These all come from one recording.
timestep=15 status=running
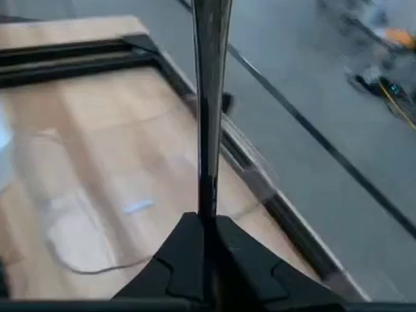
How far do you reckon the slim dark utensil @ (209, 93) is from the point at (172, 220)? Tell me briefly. 14.9 inches or so.
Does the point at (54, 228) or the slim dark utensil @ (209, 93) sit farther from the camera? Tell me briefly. the point at (54, 228)
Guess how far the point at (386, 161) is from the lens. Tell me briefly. I'd estimate 91.2 inches.
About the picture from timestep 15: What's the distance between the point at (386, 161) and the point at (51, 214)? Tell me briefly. It's about 91.3 inches.
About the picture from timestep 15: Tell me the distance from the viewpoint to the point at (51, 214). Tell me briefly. 16.0 inches, roughly.
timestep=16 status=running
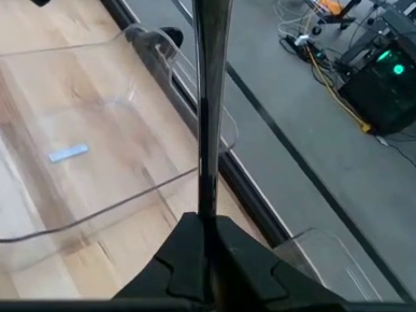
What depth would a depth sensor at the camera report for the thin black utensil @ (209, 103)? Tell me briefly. 3.7 inches from the camera.
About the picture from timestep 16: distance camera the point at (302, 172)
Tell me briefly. The point at (302, 172) sits about 82.5 inches away.
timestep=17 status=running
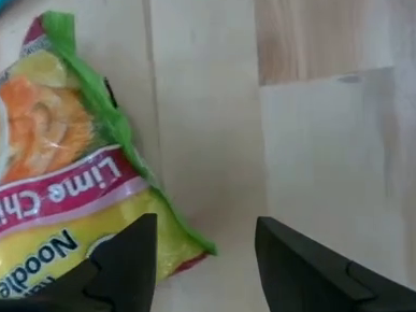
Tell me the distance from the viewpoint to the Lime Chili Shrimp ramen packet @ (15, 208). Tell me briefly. 4.9 inches.
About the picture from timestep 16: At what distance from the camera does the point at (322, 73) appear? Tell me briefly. About 117.1 inches from the camera.
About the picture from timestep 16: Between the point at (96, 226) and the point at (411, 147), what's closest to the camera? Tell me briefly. The point at (96, 226).
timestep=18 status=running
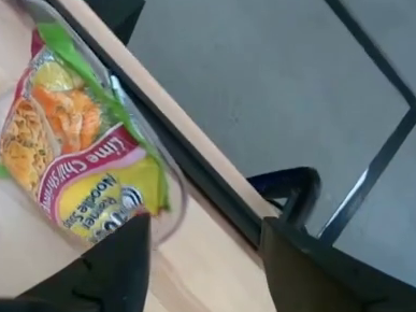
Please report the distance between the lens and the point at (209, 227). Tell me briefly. I'd say 13.0 inches.
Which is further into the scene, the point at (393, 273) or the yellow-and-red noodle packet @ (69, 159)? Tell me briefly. It would be the point at (393, 273).
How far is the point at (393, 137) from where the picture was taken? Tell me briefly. About 69.7 inches from the camera.
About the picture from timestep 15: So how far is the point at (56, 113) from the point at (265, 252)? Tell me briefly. Just about 20.5 inches.
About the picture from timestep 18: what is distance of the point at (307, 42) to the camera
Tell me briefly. Close to 65.2 inches.
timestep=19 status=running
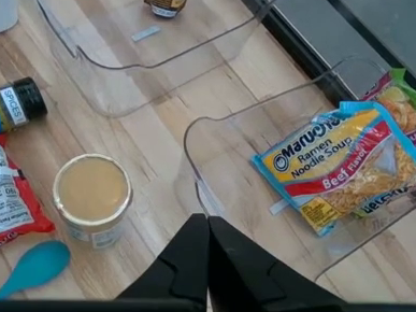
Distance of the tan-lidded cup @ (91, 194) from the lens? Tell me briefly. It's about 10.0 inches away.
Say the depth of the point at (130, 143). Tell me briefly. I'd estimate 15.9 inches.
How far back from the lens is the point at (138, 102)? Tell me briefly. Depth: 16.4 inches.
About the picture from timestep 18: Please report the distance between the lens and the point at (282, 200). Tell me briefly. Looks like 14.8 inches.
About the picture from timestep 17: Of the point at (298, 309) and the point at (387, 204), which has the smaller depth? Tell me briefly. Looks like the point at (298, 309).
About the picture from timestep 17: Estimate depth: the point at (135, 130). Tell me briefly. The depth is 6.0 inches.
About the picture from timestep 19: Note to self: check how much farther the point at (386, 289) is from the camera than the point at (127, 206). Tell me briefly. My estimate is 6.1 inches.
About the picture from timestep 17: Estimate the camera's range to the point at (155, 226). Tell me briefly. I'd say 3.8 inches.
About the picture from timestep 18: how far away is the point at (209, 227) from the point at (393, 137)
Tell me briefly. It comes to 66.9 inches.
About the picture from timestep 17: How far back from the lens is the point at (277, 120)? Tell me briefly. It's 5.3 inches away.
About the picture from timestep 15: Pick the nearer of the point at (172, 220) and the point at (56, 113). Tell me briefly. The point at (172, 220), it seems.
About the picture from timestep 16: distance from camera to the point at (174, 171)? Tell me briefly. Somewhere near 16.8 inches.
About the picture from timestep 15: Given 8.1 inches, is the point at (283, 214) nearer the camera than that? No
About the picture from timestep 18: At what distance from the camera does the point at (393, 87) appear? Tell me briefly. The camera is 72.2 inches from the point at (393, 87).
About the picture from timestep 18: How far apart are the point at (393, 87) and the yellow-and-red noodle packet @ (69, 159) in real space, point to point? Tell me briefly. approx 76.5 inches
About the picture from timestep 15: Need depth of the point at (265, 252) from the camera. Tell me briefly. Roughly 3.1 inches.
